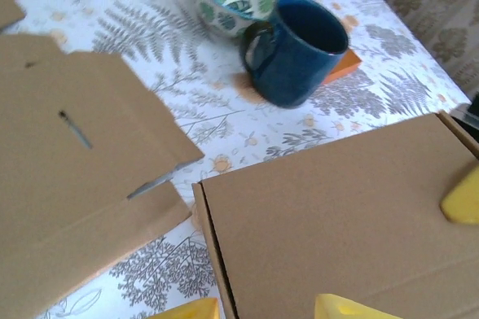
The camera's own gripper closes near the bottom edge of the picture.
**Which side would I find the cardboard located at 341,217 on relative to my fingers, left or right?**
Right.

**How far must the arm move sideways so the gripper is aligned with the patterned bowl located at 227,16?**
40 mm left.

**to point at the blue mug how must the gripper move in left right and up down**
24 mm right, 63 mm up.

**Say the depth of the cardboard located at 341,217.**
204 mm.

